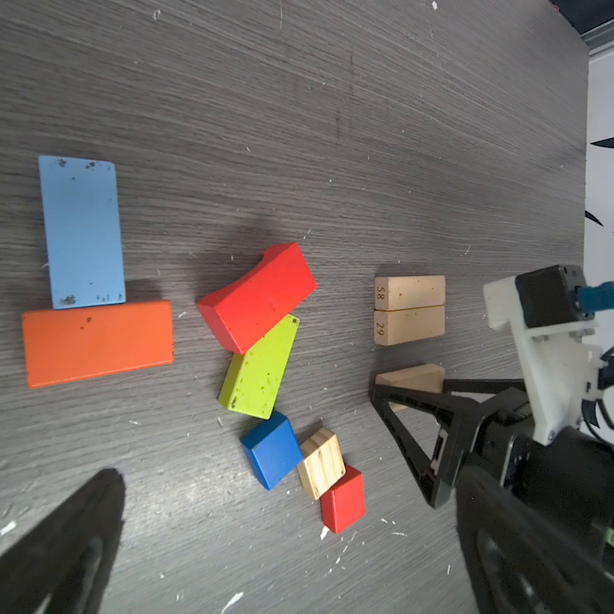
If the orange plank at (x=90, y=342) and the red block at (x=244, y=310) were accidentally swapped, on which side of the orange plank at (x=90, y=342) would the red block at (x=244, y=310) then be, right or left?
left
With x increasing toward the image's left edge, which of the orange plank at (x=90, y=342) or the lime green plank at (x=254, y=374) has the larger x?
the orange plank
